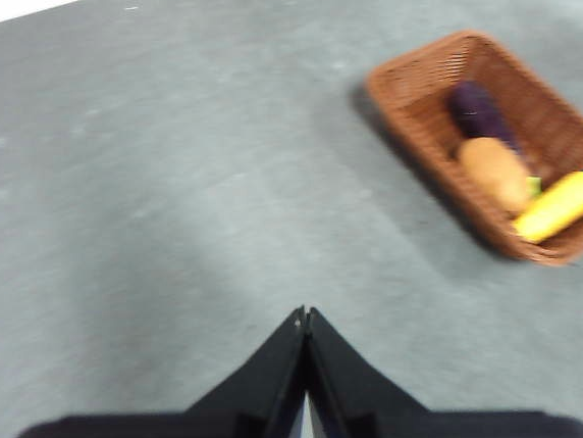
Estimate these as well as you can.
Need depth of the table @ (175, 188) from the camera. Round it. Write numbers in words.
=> Twenty inches
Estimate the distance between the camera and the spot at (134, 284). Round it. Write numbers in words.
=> Seventeen inches
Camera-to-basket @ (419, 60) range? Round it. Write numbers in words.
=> Twenty-two inches
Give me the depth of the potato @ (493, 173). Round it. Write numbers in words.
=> Nineteen inches
